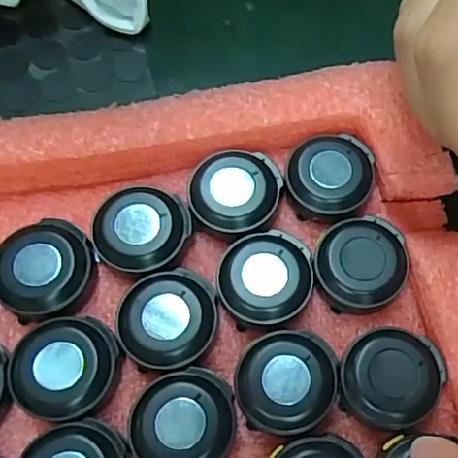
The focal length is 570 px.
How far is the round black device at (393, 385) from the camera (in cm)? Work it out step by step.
Edge pixels: (339, 377), (447, 377)
Physical size ≈ 3.2 cm
Apparent size = 447 - 339 = 108 px
Depth = focal length · physical size / apparent size = 570 · 3.2 / 108 = 16.9 cm
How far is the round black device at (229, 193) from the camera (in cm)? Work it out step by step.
Edge pixels: (187, 192), (281, 192)
Physical size ≈ 3.1 cm
Apparent size = 281 - 187 = 94 px
Depth = focal length · physical size / apparent size = 570 · 3.1 / 94 = 18.8 cm
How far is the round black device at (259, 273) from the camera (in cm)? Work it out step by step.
Edge pixels: (267, 231), (267, 329)
Physical size ≈ 3.1 cm
Apparent size = 329 - 231 = 98 px
Depth = focal length · physical size / apparent size = 570 · 3.1 / 98 = 18.0 cm
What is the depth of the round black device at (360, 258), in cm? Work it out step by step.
Edge pixels: (364, 216), (363, 312)
Physical size ≈ 3.1 cm
Apparent size = √((364 - 363)² + (312 - 216)²) = 96 px
Depth = focal length · physical size / apparent size = 570 · 3.1 / 96 = 18.4 cm
